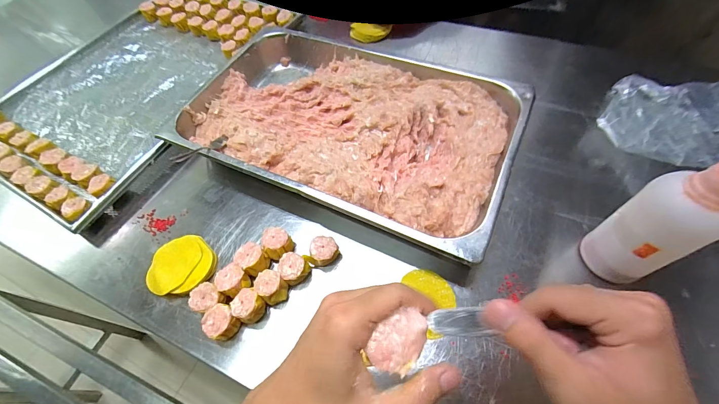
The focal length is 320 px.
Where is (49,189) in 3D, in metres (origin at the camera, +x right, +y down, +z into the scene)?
(-0.501, -0.021, 0.514)

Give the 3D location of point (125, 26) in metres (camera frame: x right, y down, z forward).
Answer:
(-0.581, -0.437, 0.789)

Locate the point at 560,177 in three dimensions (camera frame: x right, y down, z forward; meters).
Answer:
(0.311, -0.037, 0.491)

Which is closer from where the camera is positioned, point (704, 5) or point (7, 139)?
point (7, 139)

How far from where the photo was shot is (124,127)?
1.998ft

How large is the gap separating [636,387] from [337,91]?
53.3cm

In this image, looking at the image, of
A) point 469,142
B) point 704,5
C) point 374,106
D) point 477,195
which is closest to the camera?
point 477,195

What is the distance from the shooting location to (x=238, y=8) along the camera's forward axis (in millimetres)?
751

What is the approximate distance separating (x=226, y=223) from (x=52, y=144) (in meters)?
0.39

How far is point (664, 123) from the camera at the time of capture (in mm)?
474

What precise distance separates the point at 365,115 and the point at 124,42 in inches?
25.81

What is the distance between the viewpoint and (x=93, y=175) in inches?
20.49

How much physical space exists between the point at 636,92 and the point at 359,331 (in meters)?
0.59

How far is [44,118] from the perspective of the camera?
2.102 ft

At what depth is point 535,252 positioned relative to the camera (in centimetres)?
43.0

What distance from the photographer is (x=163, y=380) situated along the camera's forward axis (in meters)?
1.16

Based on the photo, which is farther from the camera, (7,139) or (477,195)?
(7,139)

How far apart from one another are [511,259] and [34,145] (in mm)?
810

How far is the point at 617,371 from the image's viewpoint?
170 millimetres

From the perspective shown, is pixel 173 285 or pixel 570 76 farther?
pixel 570 76

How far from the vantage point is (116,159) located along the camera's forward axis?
57.4 centimetres

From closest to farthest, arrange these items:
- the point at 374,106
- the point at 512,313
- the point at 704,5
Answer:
the point at 512,313, the point at 374,106, the point at 704,5

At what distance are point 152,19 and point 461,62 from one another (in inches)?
29.59
